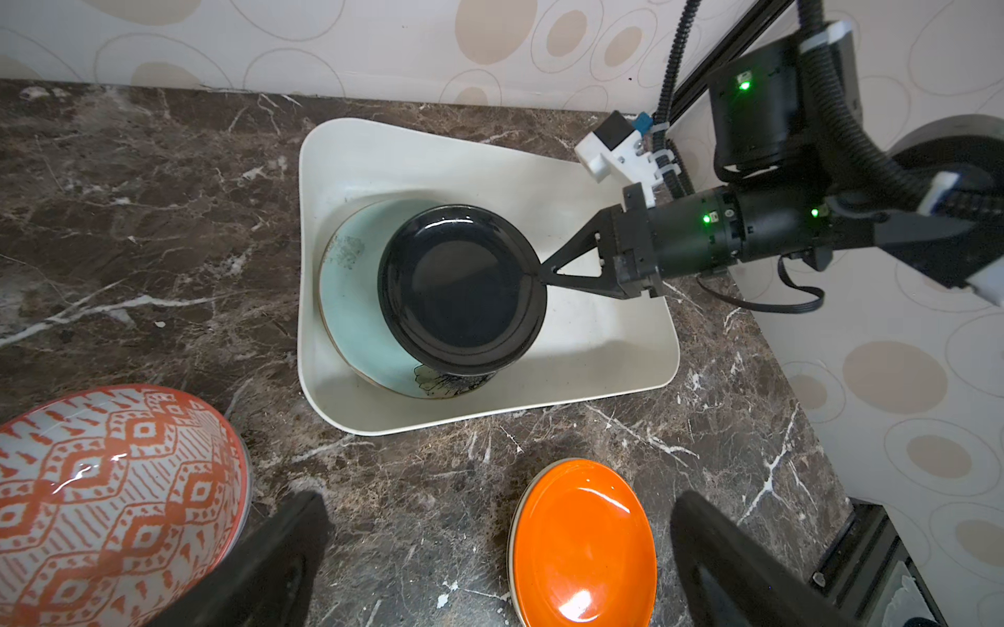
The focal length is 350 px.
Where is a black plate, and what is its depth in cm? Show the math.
Position in the image: (461, 290)
Endpoints: (441, 206), (482, 374)
Span in pixels = sqrt((482 - 441)**2 + (374 - 206)**2) = 173 px
True span ~ 14.8 cm
Distance from the camera = focal length * true span / span in pixels = 350 * 14.8 / 173 = 29.9 cm
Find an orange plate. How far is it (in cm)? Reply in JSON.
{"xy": [580, 541], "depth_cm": 33.2}
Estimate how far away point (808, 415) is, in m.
0.61
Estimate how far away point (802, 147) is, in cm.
21.6
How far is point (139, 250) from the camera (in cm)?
27.9
